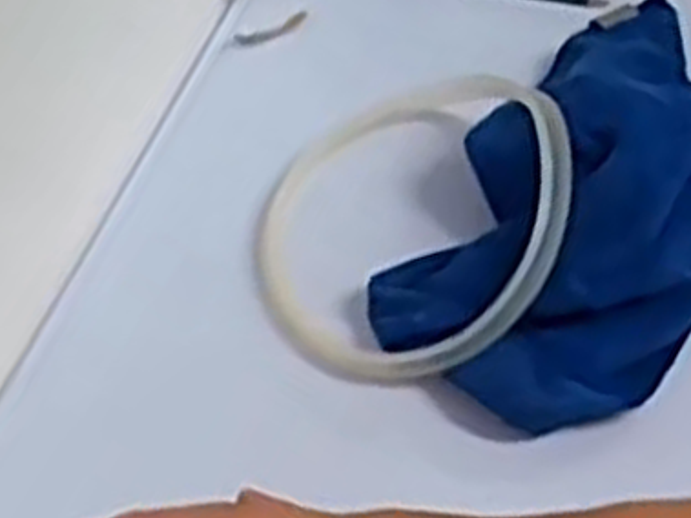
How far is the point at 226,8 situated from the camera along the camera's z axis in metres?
0.93

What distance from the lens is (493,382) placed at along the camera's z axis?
28.55 inches

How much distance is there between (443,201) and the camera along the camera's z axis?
79.8 centimetres

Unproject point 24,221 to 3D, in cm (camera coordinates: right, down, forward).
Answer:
(-18.3, -2.2, 84.1)

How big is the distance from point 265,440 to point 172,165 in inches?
7.83

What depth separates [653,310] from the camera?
0.72m

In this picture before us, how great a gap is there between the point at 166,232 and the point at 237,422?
0.436 ft

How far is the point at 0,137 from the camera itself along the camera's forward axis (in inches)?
32.63

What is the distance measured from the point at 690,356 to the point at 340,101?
27.1 cm

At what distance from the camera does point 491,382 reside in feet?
2.38

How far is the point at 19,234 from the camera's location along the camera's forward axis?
0.84 metres

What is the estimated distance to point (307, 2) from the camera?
0.92m

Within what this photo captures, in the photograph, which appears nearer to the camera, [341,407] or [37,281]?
[341,407]

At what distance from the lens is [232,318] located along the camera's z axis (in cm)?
78.6

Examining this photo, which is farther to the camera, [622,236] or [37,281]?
[37,281]

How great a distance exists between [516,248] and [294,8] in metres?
0.27

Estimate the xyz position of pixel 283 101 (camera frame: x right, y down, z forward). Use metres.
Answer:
(-0.038, -0.098, 0.890)

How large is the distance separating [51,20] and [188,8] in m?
0.11

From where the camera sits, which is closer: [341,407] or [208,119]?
[341,407]

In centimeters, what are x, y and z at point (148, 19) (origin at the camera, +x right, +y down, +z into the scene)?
(-11.8, -14.5, 87.6)

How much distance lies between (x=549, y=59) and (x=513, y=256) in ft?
0.64
